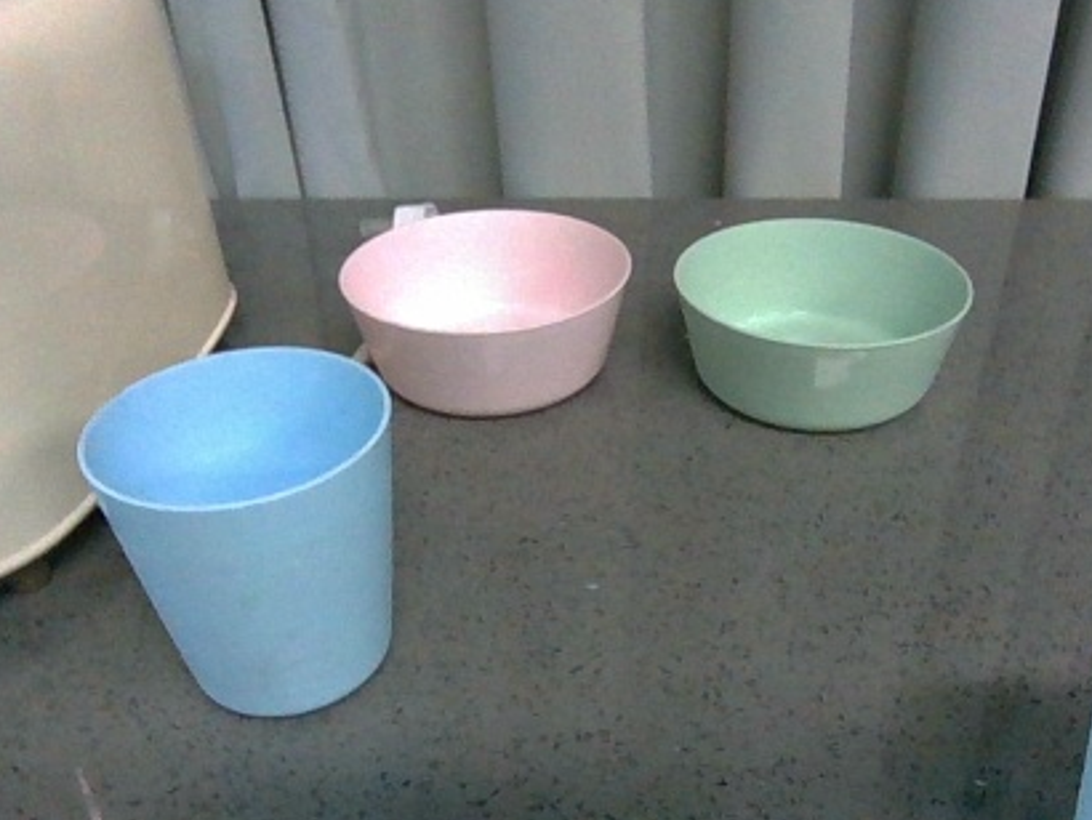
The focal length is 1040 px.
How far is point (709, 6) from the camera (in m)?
0.60
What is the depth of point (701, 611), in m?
0.33
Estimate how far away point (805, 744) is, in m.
0.28
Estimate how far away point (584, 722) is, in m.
0.29
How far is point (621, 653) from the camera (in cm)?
31.3
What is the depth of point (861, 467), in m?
0.40
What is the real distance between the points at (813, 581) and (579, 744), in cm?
10.1
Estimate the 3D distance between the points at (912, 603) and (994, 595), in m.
0.03
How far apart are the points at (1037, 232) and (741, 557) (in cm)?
34.6
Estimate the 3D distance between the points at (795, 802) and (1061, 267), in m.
0.39
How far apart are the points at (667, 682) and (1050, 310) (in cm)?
30.9
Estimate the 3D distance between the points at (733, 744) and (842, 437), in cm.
15.8
